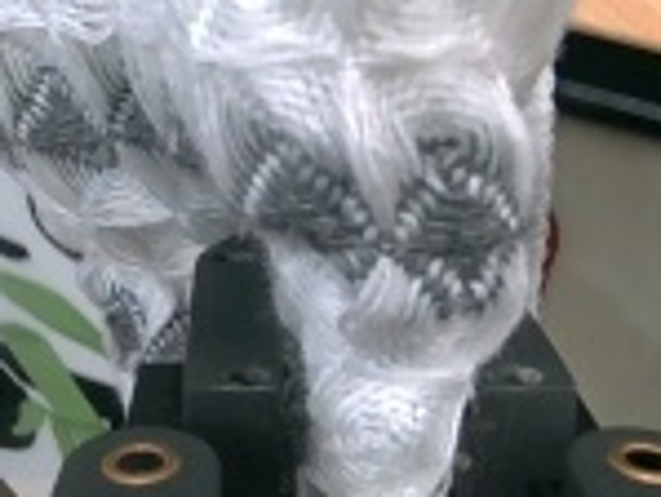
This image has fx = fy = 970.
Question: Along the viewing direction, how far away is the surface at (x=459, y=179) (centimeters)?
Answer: Maybe 7.1 cm.

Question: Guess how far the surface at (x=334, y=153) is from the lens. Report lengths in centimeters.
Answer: Somewhere near 7.0 cm.

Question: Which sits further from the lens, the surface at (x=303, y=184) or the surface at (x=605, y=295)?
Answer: The farther one is the surface at (x=605, y=295).

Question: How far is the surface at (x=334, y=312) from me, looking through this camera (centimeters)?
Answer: It's about 7.7 cm away.

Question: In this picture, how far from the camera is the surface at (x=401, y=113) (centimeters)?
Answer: Estimated at 7.0 cm.

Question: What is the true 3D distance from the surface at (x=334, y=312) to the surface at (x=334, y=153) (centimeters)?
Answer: It comes to 1.4 cm.

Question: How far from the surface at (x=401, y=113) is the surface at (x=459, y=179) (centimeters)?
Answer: Roughly 0.7 cm.

